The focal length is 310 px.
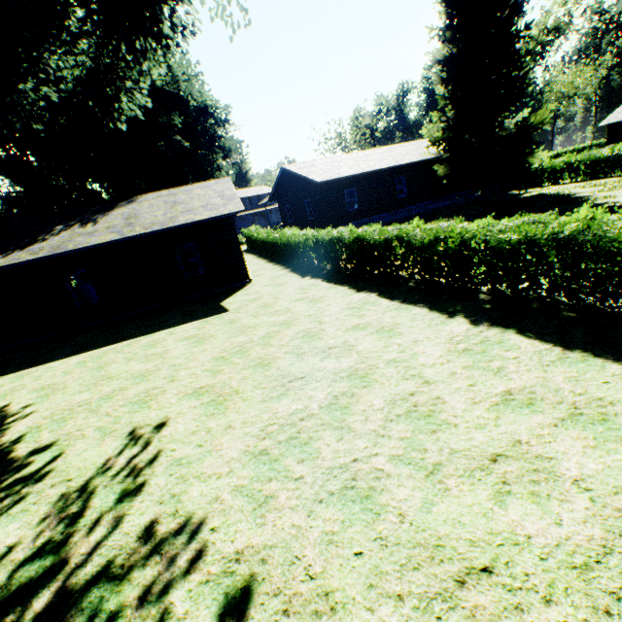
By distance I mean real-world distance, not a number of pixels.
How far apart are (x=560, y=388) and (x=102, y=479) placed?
674 cm

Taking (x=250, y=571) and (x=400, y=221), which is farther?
(x=400, y=221)

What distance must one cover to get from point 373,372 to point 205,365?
4266mm

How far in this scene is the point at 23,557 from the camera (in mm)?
3688

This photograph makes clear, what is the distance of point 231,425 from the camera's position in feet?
17.1

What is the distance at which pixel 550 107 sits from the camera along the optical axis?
21.4m

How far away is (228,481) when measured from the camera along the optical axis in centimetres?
407

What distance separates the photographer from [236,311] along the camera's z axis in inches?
465

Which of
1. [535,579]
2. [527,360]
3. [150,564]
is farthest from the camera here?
[527,360]

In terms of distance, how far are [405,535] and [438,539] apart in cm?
29

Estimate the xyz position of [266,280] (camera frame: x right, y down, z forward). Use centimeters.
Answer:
(-230, -159, 1616)

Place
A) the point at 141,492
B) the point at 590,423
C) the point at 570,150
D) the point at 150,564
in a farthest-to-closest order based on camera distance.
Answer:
1. the point at 570,150
2. the point at 141,492
3. the point at 590,423
4. the point at 150,564

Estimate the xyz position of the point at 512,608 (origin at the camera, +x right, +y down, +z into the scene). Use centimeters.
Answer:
(150, 221, 231)

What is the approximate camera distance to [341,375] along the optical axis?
19.3 ft

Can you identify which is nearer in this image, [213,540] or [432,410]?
[213,540]

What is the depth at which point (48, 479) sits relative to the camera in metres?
4.94

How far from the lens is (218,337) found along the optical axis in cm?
947

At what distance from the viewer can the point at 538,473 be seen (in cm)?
323

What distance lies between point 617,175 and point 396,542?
110 ft

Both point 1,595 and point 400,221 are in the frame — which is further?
point 400,221

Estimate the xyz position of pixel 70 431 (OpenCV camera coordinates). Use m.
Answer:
(-4.78, 2.40, 6.18)

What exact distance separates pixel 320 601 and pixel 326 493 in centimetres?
102

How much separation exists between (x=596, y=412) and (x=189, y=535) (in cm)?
501
